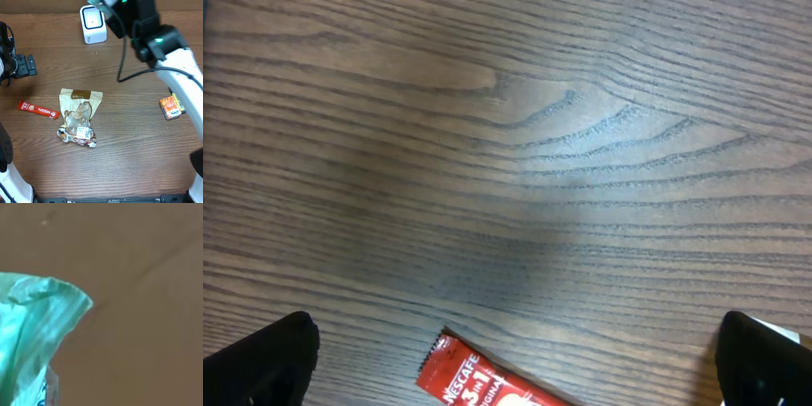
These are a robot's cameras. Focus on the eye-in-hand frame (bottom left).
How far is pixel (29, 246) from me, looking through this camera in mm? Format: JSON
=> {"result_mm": 346}
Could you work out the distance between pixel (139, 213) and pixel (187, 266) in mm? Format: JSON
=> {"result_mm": 59}
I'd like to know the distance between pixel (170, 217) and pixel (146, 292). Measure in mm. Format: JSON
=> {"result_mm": 73}
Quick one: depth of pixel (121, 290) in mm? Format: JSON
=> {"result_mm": 345}
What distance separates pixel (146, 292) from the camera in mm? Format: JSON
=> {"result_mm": 338}
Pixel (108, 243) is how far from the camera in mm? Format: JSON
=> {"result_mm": 321}
